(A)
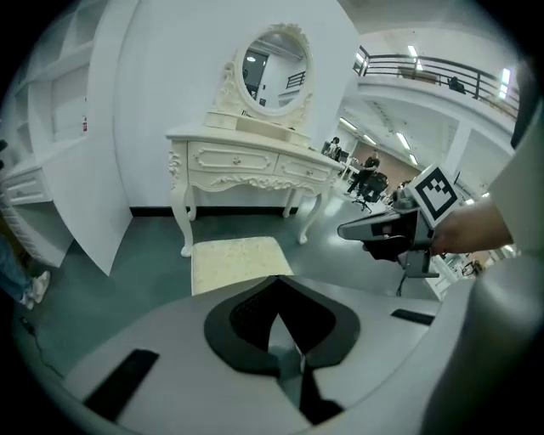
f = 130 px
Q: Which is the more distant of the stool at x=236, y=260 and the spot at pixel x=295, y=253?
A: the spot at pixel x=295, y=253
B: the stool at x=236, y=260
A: A
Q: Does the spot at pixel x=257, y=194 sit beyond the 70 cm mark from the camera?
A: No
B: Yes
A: B
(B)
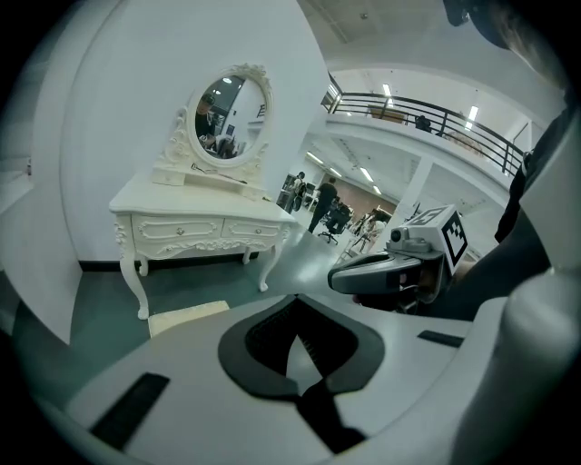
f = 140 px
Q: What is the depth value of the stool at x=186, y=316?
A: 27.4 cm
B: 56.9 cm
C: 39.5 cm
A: C
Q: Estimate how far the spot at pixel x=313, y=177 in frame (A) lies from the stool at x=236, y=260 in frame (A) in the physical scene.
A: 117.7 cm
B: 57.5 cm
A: B
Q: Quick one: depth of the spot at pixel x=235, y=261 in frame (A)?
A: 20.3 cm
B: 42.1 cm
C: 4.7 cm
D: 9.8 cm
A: B
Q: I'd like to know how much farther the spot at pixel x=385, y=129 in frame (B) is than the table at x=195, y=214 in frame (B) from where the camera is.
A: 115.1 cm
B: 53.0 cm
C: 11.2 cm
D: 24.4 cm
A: A
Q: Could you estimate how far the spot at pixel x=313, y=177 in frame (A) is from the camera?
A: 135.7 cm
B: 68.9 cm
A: B
